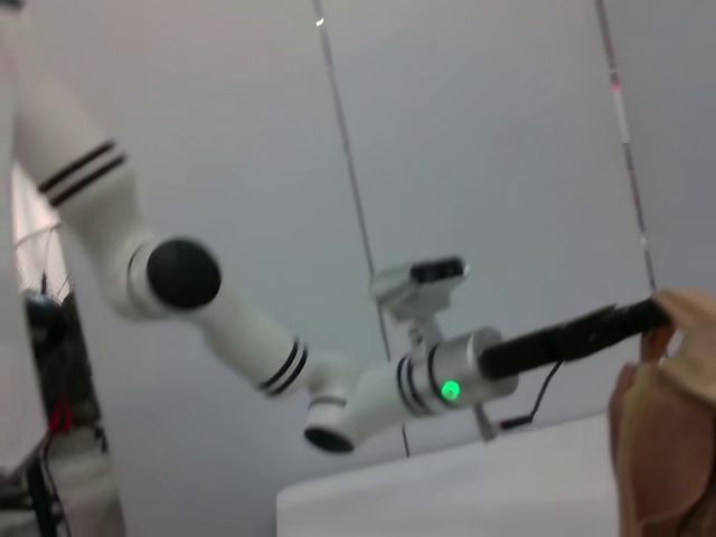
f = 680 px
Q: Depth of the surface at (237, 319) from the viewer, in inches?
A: 22.3in.
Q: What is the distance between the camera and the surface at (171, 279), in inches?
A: 20.2in.
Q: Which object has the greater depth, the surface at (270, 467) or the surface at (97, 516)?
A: The surface at (97, 516).
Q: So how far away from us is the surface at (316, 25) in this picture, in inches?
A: 36.2in.
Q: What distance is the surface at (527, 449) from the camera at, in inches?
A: 34.7in.
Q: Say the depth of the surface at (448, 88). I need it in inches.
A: 37.2in.
